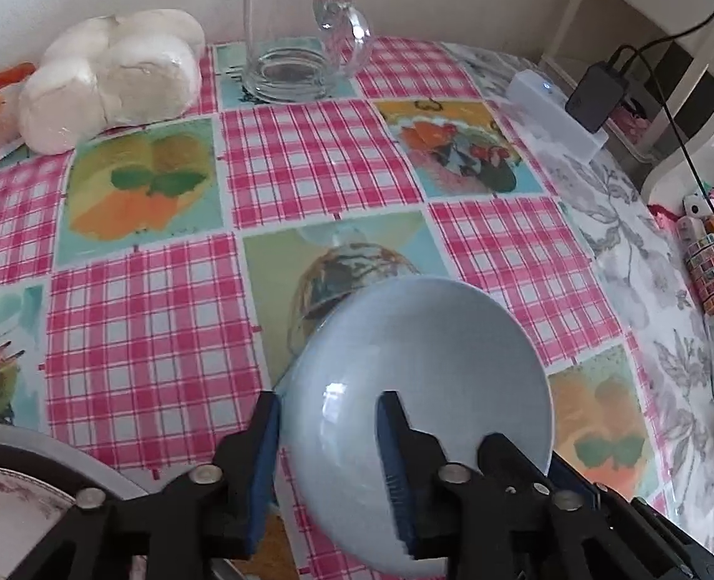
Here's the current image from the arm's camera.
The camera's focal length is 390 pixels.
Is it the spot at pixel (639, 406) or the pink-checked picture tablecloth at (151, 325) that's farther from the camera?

spot at pixel (639, 406)

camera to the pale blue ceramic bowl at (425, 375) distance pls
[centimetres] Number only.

16.3

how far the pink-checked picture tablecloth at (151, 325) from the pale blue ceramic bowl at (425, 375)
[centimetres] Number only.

14.3

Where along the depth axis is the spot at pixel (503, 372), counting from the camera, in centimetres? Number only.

16.3

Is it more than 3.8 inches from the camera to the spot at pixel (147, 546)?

no

